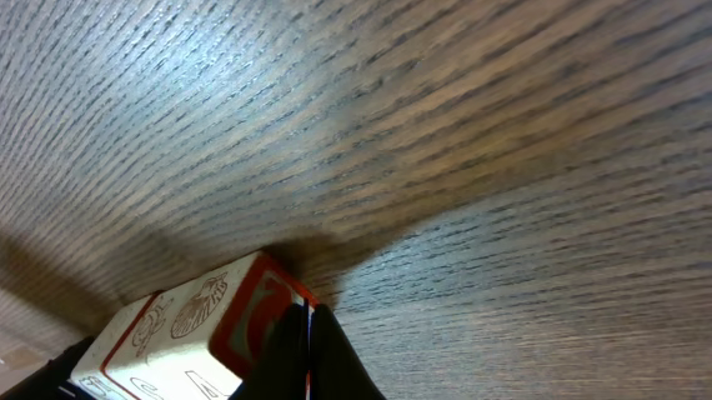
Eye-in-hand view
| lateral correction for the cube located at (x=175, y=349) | left |
